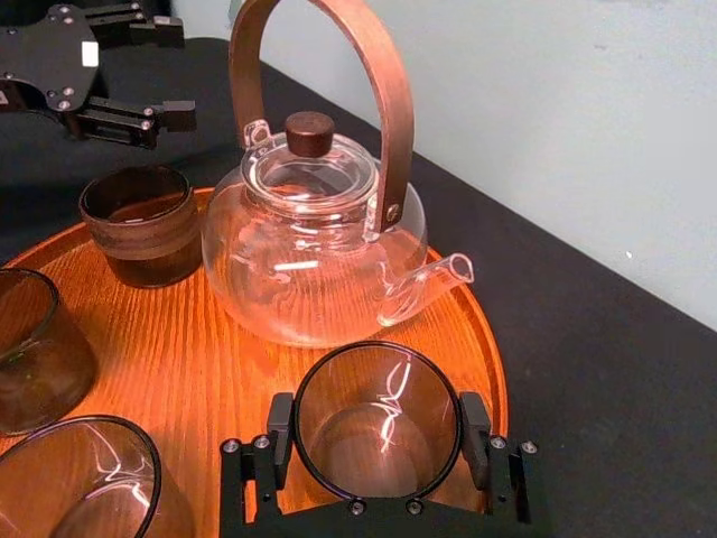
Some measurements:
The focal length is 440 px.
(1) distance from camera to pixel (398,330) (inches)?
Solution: That's 11.5 in.
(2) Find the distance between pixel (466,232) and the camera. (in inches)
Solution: I'd estimate 14.9 in.
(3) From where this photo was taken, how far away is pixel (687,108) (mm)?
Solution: I'd estimate 272 mm.
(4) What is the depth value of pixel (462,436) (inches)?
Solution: Pixel (462,436) sits about 6.7 in away.
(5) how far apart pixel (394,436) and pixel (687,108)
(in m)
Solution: Somewhere around 0.268 m.
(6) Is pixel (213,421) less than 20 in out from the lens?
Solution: Yes
